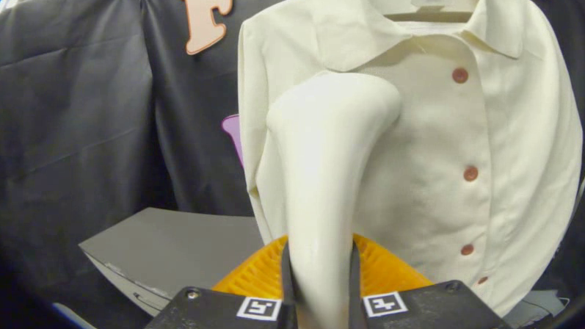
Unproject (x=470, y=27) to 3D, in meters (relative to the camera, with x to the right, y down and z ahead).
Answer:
(0.145, -0.126, 0.125)

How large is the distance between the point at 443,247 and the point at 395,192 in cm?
9.1

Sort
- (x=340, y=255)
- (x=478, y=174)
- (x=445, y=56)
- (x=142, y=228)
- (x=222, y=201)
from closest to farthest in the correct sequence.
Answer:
(x=340, y=255) → (x=445, y=56) → (x=478, y=174) → (x=142, y=228) → (x=222, y=201)

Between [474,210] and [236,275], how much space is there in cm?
20.8

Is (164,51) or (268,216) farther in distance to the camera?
(164,51)

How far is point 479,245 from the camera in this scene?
179 millimetres

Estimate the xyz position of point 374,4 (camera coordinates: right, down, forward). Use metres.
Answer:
(0.069, -0.161, 0.157)

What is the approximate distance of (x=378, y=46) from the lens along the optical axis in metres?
0.154

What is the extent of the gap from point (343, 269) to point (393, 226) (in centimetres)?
11.8

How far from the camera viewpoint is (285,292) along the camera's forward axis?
0.084 meters

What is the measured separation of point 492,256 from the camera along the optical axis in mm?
179

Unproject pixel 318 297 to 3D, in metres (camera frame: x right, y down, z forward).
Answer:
(0.010, 0.077, 0.102)

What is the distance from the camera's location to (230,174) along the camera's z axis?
2.436 ft

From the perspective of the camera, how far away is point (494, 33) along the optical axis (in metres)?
0.123

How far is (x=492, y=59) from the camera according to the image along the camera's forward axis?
0.134m

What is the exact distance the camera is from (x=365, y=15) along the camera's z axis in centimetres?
14.6

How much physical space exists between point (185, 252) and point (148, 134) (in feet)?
1.477

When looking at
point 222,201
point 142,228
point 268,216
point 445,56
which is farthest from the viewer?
point 222,201

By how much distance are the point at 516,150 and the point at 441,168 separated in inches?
3.40

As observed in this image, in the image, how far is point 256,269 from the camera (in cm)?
10.3

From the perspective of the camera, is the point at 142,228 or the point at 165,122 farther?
the point at 165,122

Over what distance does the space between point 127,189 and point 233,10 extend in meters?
0.666

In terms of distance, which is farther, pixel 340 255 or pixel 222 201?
pixel 222 201
